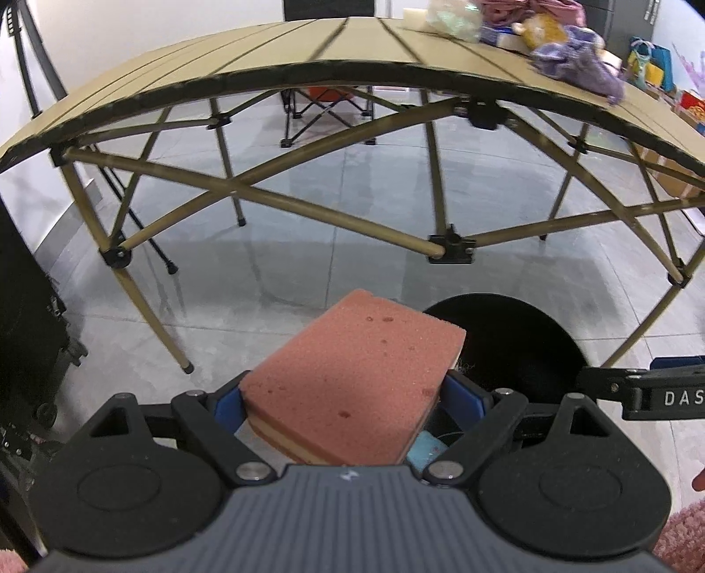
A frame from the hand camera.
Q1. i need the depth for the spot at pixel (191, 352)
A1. Roughly 58.2 cm from the viewpoint.

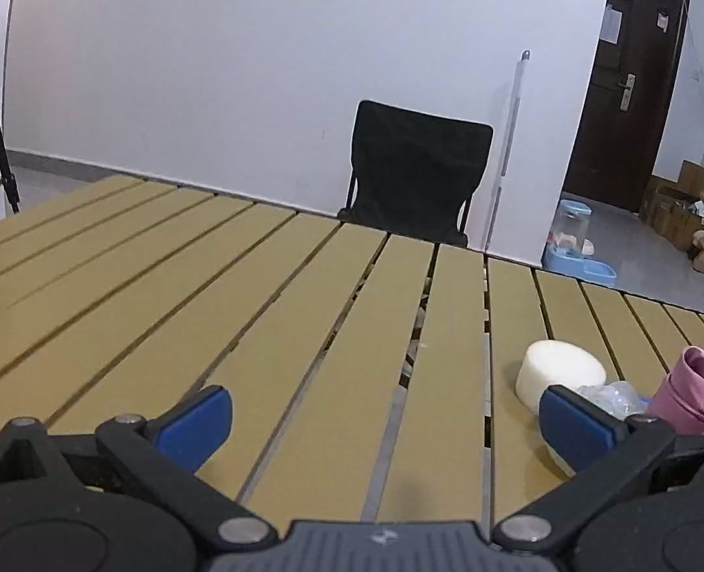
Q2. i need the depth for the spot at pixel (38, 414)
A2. Roughly 22.4 cm from the viewpoint.

